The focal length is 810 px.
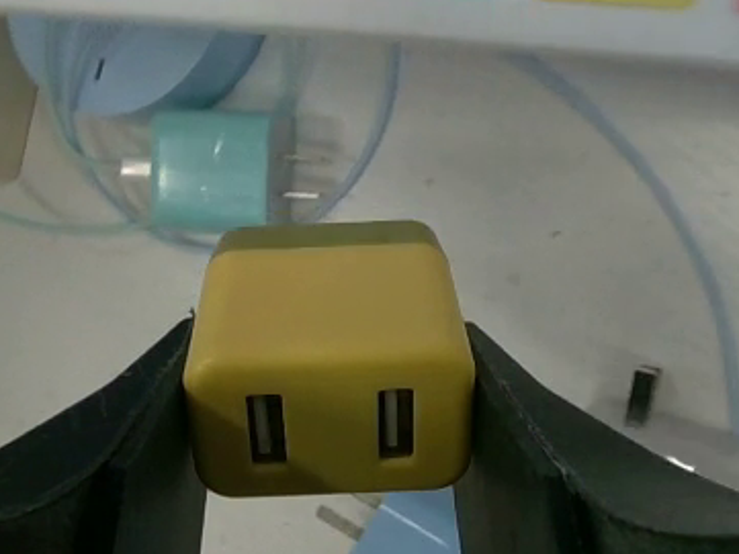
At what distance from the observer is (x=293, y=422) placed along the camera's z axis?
11.5cm

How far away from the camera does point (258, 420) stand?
0.11 m

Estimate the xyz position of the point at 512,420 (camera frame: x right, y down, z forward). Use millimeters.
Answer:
(17, 17, 98)

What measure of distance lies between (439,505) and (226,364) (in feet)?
0.49

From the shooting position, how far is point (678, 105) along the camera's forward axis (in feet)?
0.78

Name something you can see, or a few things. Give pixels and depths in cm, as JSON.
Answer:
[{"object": "yellow USB plug", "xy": [324, 379], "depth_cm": 11.2}]

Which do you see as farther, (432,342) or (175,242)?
(175,242)

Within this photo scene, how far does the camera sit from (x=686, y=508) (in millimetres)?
68

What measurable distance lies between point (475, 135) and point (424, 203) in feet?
0.09

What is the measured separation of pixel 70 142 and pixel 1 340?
4.09 inches

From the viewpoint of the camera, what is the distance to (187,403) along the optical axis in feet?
0.37

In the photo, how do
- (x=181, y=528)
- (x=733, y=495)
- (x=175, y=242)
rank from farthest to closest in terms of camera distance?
(x=175, y=242)
(x=181, y=528)
(x=733, y=495)

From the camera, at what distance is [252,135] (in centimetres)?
25.6

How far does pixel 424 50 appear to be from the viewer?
264mm

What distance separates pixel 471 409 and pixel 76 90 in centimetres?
21.8

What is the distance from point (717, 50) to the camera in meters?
0.17

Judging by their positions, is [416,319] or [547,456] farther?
[416,319]

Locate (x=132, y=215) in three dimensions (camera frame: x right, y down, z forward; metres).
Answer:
(-0.092, -0.024, 0.308)
